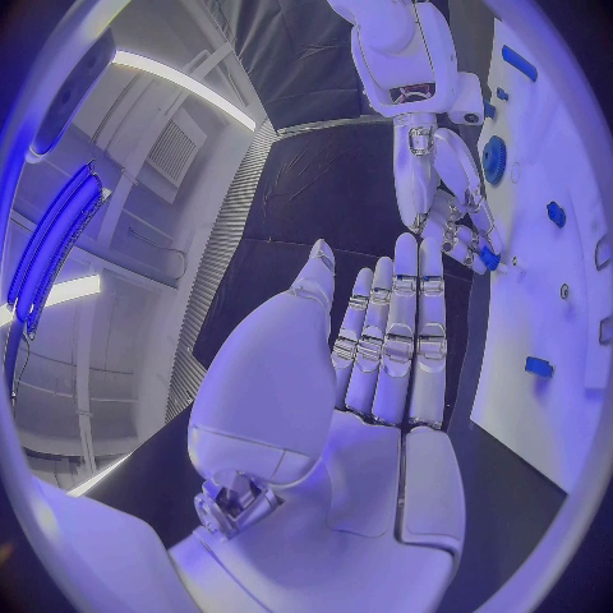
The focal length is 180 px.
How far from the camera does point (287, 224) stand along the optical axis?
89.8cm

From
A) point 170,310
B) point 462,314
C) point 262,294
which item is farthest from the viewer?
point 170,310

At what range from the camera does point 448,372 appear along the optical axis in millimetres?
513

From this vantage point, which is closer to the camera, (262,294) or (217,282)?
(262,294)

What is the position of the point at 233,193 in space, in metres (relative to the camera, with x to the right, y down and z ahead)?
(-0.632, -0.775, 1.240)

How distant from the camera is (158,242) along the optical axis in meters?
1.448

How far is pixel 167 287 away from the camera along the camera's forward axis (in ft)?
4.485

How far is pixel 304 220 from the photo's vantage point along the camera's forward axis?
2.809 feet

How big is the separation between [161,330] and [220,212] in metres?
1.060

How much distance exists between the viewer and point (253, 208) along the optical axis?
1058 millimetres

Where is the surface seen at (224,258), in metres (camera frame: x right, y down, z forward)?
(-0.590, -0.282, 1.101)

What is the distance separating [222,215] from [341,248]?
1062mm

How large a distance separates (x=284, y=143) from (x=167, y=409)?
6.709 feet

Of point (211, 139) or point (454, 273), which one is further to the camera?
point (211, 139)

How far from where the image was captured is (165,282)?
137.1 centimetres

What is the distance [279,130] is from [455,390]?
1769 millimetres

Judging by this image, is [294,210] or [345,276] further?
[294,210]

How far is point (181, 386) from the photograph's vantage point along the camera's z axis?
42.76 inches

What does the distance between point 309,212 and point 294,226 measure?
101mm

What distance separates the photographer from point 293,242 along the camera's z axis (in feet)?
2.814

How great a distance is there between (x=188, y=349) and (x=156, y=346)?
1.978 ft

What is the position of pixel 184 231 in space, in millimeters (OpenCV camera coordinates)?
(-1233, -615, 1388)

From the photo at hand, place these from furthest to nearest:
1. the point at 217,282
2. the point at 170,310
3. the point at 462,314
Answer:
1. the point at 170,310
2. the point at 217,282
3. the point at 462,314
